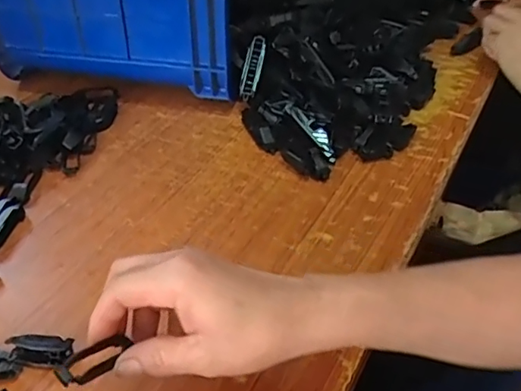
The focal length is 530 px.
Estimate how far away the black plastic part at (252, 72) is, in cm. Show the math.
Edges: (260, 35), (243, 102)
True size ≈ 8.0 cm
Size in the image = √((260 − 243)² + (102 − 35)²) = 69 px
Depth = focal length × true size ÷ size in the image = 530 × 8.0 ÷ 69 = 61.4 cm
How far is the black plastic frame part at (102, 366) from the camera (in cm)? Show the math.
Edges: (58, 379), (132, 342)
True size ≈ 5.1 cm
Size in the image = √((132 − 58)² + (379 − 342)²) = 83 px
Depth = focal length × true size ÷ size in the image = 530 × 5.1 ÷ 83 = 32.6 cm
